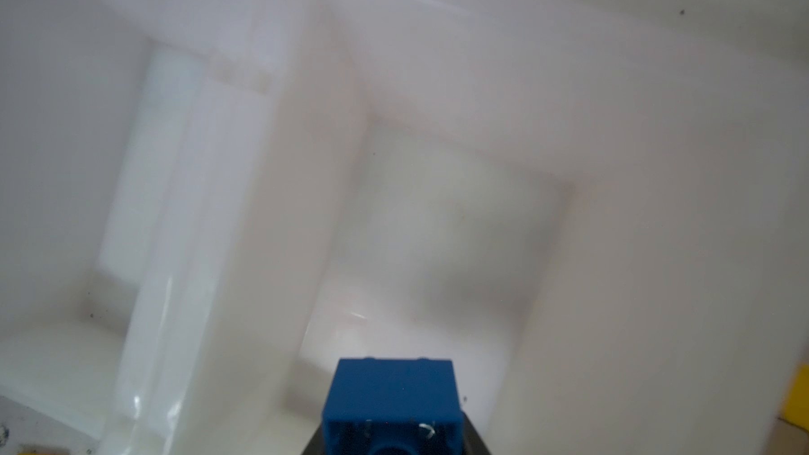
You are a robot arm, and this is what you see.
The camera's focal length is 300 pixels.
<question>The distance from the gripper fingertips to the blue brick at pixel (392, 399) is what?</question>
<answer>2.8 centimetres</answer>
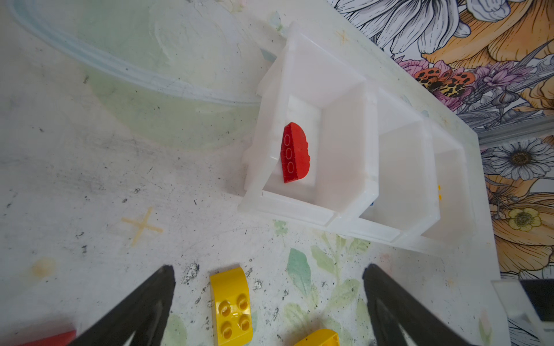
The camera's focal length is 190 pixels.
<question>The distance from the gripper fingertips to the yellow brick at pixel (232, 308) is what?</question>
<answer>10.9 centimetres</answer>
